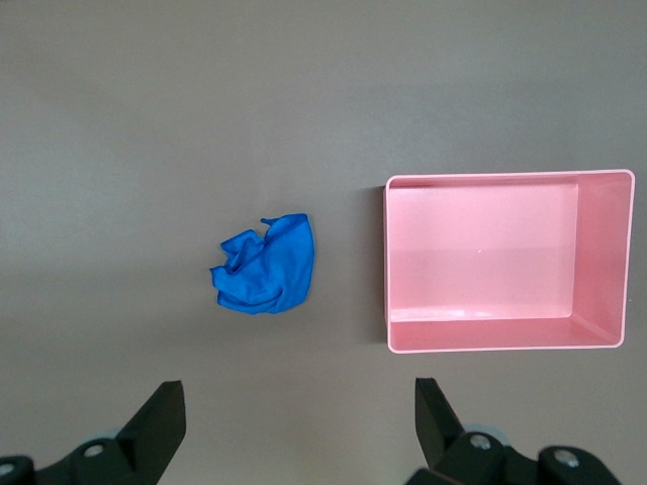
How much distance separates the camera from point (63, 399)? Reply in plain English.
Somewhere near 669 mm.
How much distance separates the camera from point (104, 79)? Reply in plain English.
Somewhere near 597 mm.
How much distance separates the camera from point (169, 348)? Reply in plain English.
Somewhere near 654 mm.
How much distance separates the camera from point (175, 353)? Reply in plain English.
Somewhere near 655 mm.
